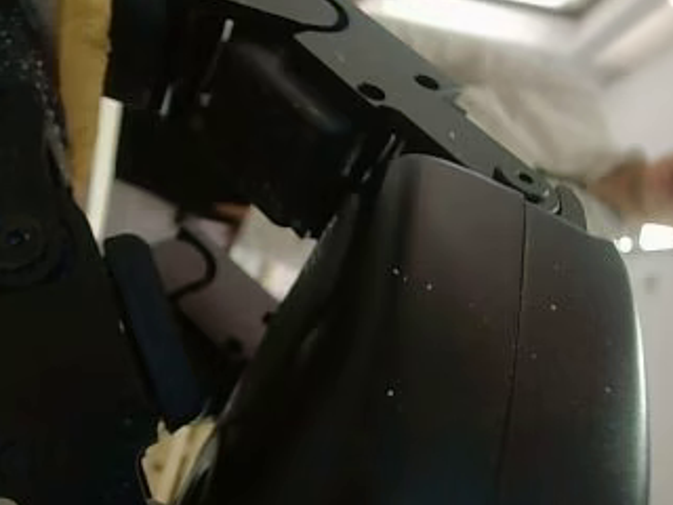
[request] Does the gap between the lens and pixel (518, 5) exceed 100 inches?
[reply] Yes
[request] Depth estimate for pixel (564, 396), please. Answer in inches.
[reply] Around 2.7 inches
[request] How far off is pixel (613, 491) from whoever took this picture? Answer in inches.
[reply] Around 2.6 inches
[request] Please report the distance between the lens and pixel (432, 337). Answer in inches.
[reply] Around 2.6 inches
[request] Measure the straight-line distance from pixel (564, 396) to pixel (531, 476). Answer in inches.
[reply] Around 0.4 inches
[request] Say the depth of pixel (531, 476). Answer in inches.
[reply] Around 2.5 inches
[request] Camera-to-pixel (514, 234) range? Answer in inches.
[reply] Around 3.1 inches
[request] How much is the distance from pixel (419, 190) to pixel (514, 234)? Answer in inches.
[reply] Around 0.5 inches
